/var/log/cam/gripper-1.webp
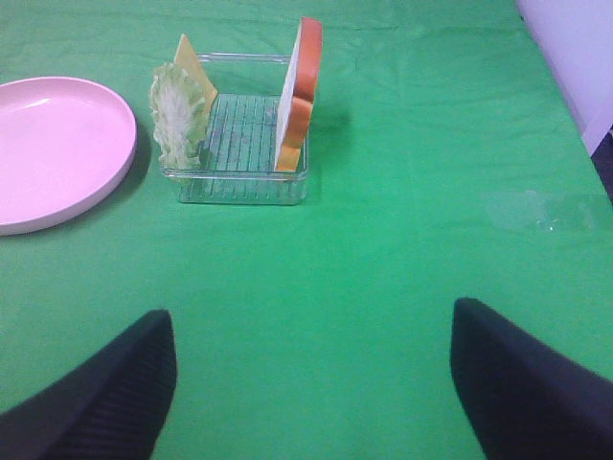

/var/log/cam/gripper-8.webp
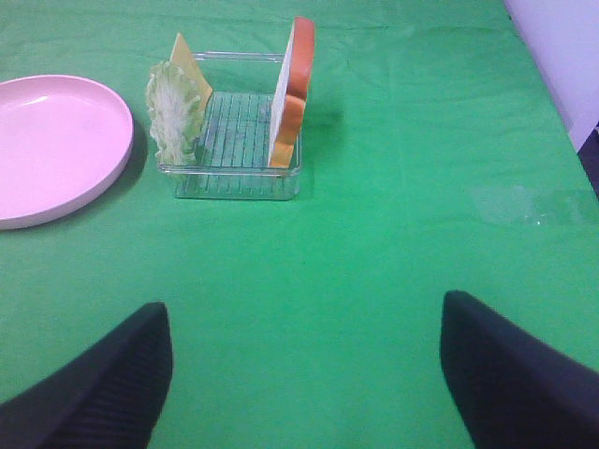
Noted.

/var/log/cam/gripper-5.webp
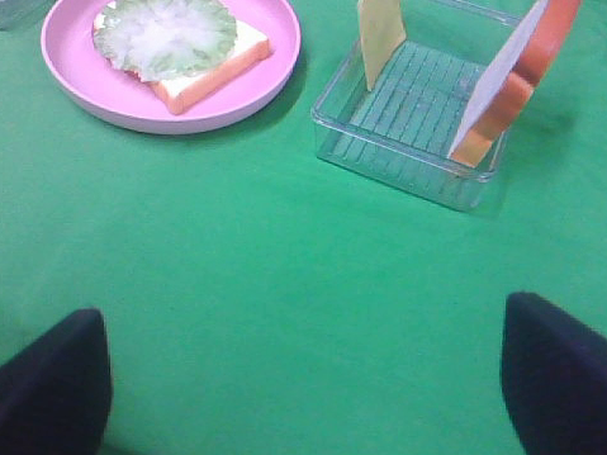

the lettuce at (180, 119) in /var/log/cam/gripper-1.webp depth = 45.6 cm
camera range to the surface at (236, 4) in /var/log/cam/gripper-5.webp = 56.1 cm
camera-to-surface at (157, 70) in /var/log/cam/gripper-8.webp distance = 41.9 cm
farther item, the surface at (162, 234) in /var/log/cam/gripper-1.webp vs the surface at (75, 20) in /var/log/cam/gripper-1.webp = the surface at (75, 20) in /var/log/cam/gripper-1.webp
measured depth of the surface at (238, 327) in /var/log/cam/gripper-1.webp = 37.7 cm
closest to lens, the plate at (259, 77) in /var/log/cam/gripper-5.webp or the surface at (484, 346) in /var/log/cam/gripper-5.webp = the surface at (484, 346) in /var/log/cam/gripper-5.webp
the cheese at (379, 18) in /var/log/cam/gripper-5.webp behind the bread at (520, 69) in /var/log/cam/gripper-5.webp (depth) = 11.5 cm
